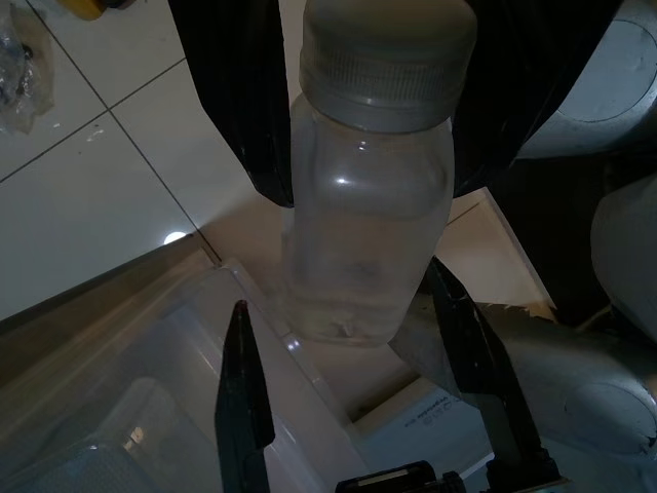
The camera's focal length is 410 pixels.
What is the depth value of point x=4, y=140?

Approximately 75.8 centimeters.

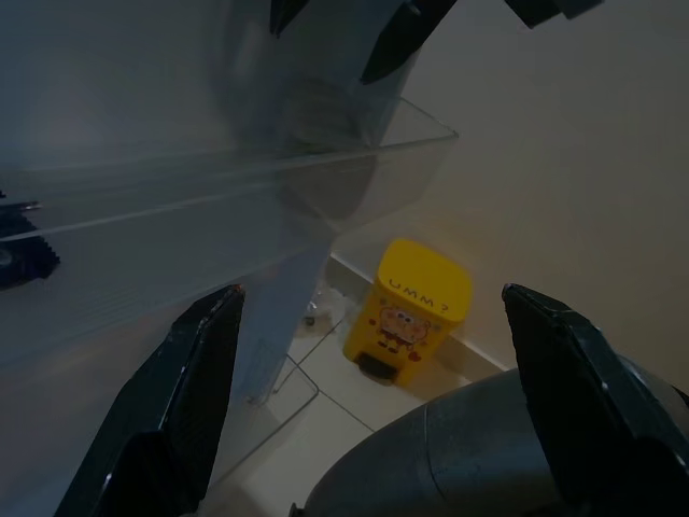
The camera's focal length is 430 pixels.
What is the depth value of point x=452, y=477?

Approximately 28.5 centimeters.

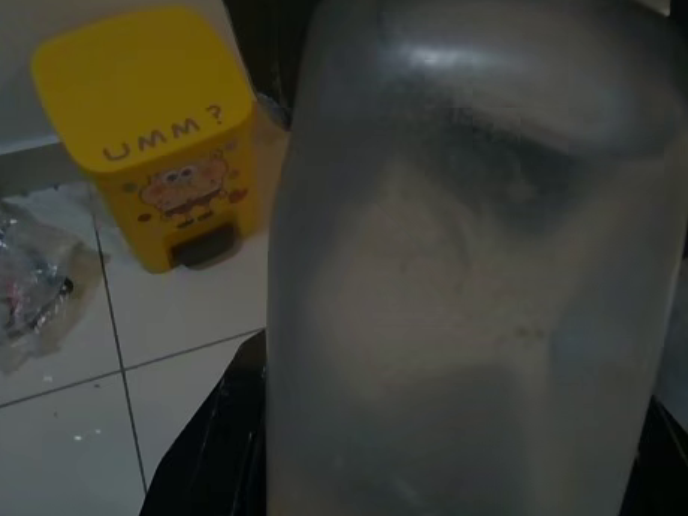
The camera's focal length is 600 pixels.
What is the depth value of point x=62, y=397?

Approximately 82.5 centimeters.

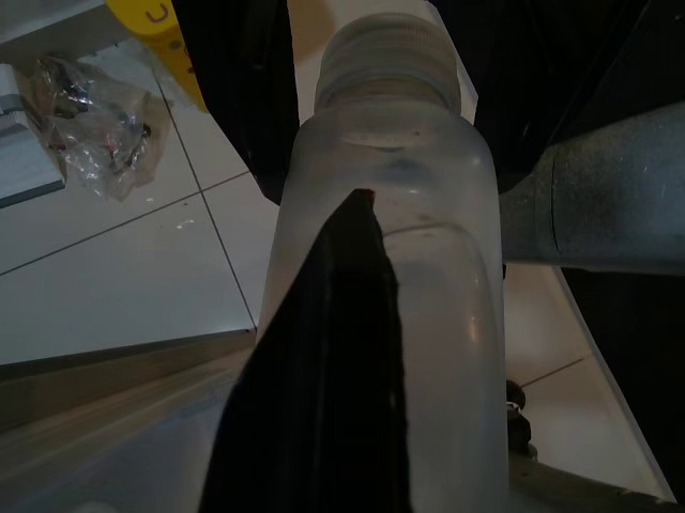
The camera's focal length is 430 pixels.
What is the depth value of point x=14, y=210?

Approximately 79.7 centimeters.

